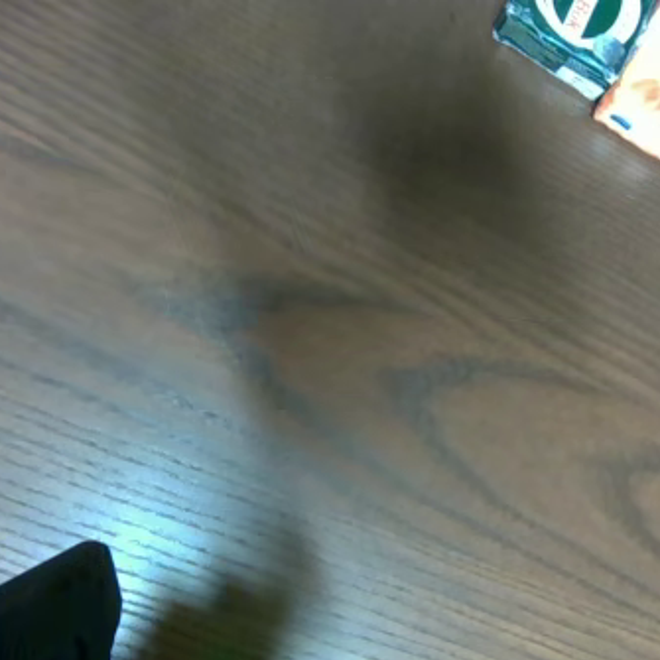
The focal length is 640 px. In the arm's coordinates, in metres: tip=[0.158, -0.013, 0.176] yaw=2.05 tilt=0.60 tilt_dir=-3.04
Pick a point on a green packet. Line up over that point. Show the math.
Green packet: pixel (570, 32)
Spot straight below the gripper: (309, 473)
Offset right in the picture ≈ 0.109 m
Offset up in the picture ≈ 0.199 m
Picture right, in the arm's axes = (cos(yaw), sin(yaw)) = (cos(2.05), sin(2.05)) = (-0.461, 0.887)
Picture up, in the arm's axes = (-sin(yaw), cos(yaw)) = (-0.887, -0.461)
Move = offset right × picture right + offset up × picture up = 0.109 × (-0.461, 0.887) + 0.199 × (-0.887, -0.461) = (-0.227, 0.005) m
Target = tip + move = (0.158, -0.013) + (-0.227, 0.005) = (-0.069, -0.008) m
Length of the move = √((-0.227)² + 0.005²) = 0.227 m
Already lined up (within 0.02 m)? 0.227 ≥ 0.02, so no
